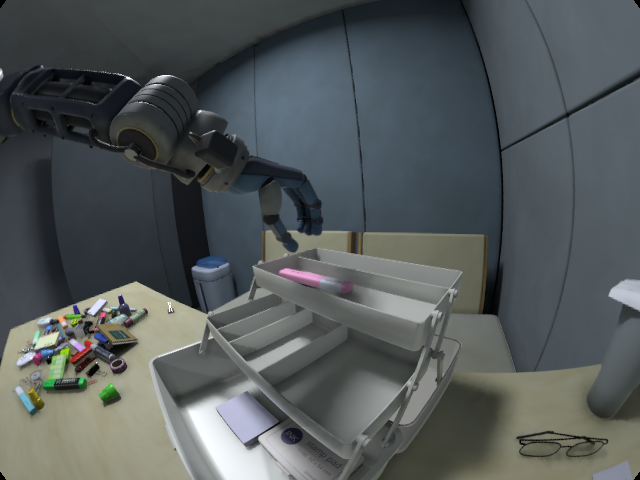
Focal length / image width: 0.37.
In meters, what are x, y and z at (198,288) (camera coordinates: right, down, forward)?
(-1.118, 0.446, 1.966)

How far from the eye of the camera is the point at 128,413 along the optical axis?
0.664 feet

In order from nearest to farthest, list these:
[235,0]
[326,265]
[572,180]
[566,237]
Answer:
1. [326,265]
2. [572,180]
3. [566,237]
4. [235,0]

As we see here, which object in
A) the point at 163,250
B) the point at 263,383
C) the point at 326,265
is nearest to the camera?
the point at 263,383

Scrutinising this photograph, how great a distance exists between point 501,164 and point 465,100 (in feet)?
1.421

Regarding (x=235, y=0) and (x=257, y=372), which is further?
(x=235, y=0)

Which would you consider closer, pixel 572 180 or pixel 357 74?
pixel 572 180

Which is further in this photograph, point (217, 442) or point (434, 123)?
point (434, 123)

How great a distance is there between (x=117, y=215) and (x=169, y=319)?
1567mm

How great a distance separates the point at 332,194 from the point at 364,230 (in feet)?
1.057

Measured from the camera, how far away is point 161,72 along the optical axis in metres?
1.626

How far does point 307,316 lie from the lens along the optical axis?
31.2 centimetres

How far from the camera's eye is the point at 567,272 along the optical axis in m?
0.414

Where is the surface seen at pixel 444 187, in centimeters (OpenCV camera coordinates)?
(73.0, -30.8, 124.2)

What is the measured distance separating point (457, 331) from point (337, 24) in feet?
6.862

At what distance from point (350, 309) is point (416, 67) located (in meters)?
1.569

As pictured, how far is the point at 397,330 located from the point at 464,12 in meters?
1.931

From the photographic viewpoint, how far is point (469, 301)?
3.406 ft

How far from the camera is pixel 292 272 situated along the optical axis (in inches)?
13.28

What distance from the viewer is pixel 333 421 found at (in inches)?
6.05

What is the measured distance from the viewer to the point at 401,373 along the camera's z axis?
20.1 centimetres

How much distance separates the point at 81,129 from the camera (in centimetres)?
101.8

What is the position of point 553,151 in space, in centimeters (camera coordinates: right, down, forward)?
(74.4, -28.2, 45.8)
